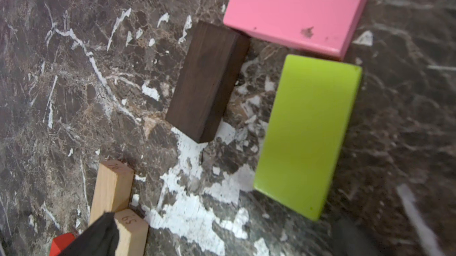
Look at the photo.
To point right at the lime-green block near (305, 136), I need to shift 1.3 inches to the right and 1.2 inches up.
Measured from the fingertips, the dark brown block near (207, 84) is 2.5 inches away.
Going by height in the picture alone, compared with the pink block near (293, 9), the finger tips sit lower.
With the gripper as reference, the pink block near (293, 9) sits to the right.
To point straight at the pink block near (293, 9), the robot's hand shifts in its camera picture up.
